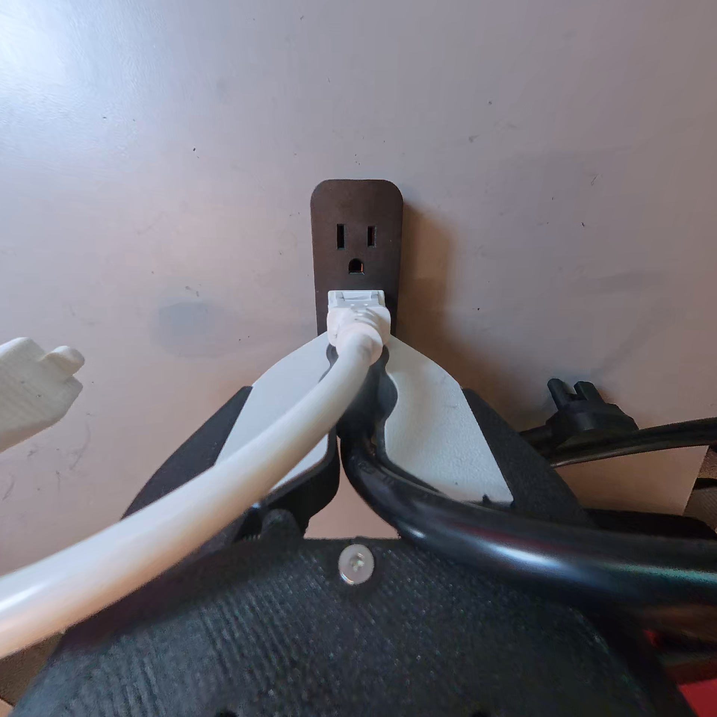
Say how far the black power strip near <356, 232> is from the white plug near <356, 316>. (Unit: mm)
47
what depth is the black power strip near <356, 232> at
(Unit: mm)
127
For this image, is the spot at pixel <158, 84> less than 300 mm away from the camera? (Y/N)
Y
